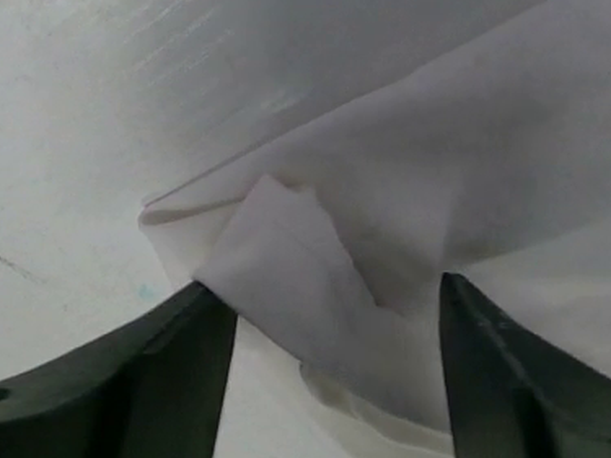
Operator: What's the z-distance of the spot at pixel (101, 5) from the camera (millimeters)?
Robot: 125
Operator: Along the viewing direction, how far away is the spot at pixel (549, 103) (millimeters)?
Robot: 131
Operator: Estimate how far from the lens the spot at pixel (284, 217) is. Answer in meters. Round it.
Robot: 0.15
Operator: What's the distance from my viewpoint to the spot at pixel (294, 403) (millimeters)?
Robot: 208
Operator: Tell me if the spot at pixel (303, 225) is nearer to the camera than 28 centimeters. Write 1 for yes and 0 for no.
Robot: 1
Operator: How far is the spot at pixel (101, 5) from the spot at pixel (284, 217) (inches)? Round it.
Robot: 2
